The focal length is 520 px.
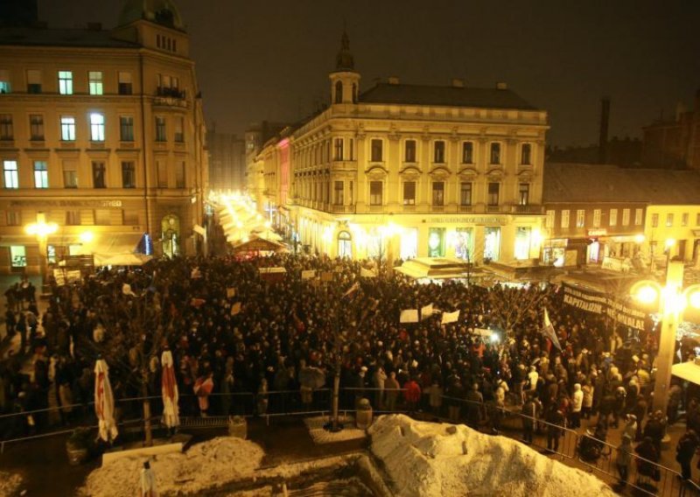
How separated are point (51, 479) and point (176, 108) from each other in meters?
31.3

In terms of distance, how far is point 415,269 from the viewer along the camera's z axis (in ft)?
92.1

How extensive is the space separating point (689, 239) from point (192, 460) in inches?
2040

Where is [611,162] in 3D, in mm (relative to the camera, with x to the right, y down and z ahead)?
(29594, -9766, 58594)

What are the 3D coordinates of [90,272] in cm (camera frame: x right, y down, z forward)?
(-1328, 123, 2647)

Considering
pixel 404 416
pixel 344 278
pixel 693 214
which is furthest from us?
pixel 693 214

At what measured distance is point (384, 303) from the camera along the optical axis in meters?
21.8

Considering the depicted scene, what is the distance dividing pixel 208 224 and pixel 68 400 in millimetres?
61212

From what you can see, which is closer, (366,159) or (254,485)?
(254,485)

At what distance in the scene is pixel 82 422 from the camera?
13.0 meters

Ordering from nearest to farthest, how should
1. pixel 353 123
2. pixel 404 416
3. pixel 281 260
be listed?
1. pixel 404 416
2. pixel 281 260
3. pixel 353 123

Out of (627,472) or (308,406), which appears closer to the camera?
(627,472)

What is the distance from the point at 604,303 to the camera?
1938 centimetres

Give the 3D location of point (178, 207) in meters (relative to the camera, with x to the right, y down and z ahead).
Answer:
(-12.79, -3.03, 38.47)

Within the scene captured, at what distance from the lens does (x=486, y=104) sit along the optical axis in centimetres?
4319

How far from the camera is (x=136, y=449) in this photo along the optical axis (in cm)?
1133

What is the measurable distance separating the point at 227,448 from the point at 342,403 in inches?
152

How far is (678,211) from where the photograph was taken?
48.0 meters

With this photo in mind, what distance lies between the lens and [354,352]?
15.7 m

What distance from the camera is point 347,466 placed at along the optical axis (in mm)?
11266

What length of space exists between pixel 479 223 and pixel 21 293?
32518mm

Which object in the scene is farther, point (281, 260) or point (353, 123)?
point (353, 123)

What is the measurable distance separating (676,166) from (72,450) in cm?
6018
